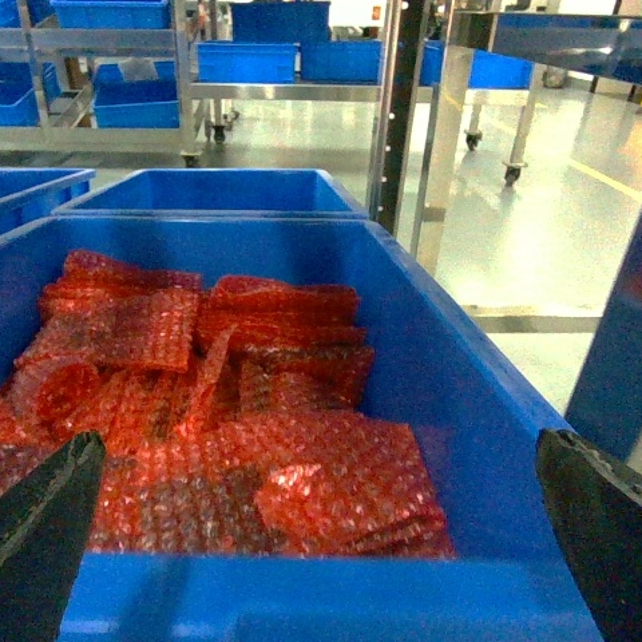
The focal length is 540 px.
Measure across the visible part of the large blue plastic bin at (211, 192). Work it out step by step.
Physical size ≈ 34.6 cm
Endpoints: (95, 191), (349, 194)
Size in pixels = sqrt((349 - 95)^2 + (194 - 191)^2) = 254 px
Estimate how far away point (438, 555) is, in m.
0.25
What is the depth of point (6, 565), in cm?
6.9
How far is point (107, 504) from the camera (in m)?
0.27
